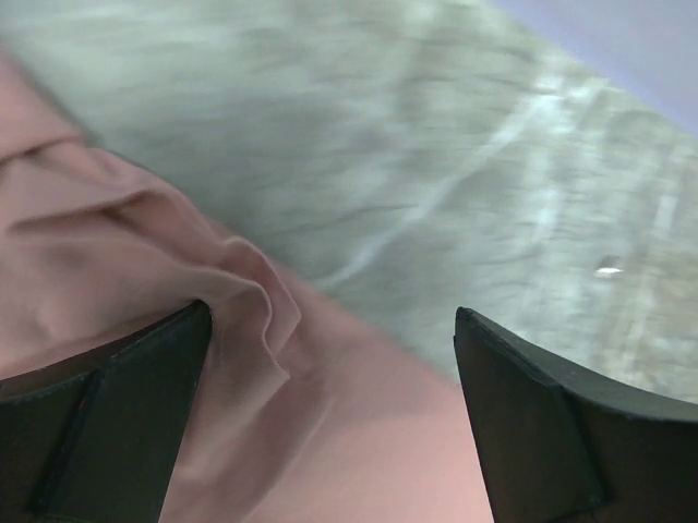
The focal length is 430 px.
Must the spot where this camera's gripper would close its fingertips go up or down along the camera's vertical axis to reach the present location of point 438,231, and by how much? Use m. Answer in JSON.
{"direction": "up", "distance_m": 0.032}

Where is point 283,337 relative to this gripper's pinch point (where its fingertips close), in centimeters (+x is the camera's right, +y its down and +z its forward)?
(-1.9, 1.0, 1.4)

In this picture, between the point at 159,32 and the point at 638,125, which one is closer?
the point at 159,32

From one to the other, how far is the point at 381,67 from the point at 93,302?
13.0 cm

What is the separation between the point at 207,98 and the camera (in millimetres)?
140

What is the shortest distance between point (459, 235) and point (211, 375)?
0.121m

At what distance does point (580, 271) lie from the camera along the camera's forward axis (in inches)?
9.24

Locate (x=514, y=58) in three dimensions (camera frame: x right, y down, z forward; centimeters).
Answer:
(7.4, -9.1, 18.7)

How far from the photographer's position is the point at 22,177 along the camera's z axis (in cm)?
12.0

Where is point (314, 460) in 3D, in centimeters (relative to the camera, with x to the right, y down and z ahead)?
(-1.4, 8.5, 18.4)

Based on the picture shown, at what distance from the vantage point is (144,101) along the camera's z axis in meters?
0.133

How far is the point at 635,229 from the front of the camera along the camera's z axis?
24.7 centimetres

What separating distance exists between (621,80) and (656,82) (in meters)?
0.018

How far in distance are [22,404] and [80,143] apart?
9.1 cm

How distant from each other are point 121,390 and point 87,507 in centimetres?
2.2

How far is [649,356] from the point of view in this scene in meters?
0.281

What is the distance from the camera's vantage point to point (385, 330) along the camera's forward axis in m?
0.189

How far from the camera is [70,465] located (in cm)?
7.6

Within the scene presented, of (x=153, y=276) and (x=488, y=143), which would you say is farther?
(x=488, y=143)

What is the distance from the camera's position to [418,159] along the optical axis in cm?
17.8

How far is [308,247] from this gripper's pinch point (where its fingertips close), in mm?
31

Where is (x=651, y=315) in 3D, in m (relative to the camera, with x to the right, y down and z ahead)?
(0.196, 0.033, 0.272)

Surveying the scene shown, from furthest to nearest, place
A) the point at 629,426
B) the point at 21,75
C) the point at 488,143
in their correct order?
the point at 488,143, the point at 21,75, the point at 629,426

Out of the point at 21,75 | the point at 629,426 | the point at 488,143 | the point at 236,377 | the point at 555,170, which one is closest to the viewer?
the point at 629,426

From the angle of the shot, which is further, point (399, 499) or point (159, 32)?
point (399, 499)

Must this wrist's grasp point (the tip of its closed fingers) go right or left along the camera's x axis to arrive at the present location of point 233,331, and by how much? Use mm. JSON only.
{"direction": "left", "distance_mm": 35}

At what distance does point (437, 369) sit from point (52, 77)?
18.6 cm
